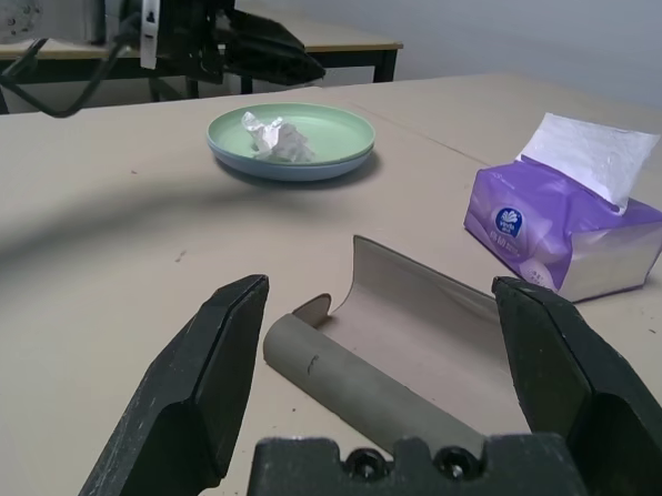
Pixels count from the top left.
| farther from camera (pixel (x=259, y=51) vs pixel (x=621, y=483)) | pixel (x=259, y=51) |
| distance between pixel (x=148, y=191) and pixel (x=167, y=267) | 0.130 m |
| pixel (x=196, y=375) depth value | 0.082 m |
| pixel (x=521, y=467) distance from viewpoint | 0.057 m |
| camera range to pixel (x=167, y=267) | 0.317 m |
| range to pixel (x=148, y=191) | 0.414 m |
| camera range to pixel (x=226, y=109) | 0.654 m |
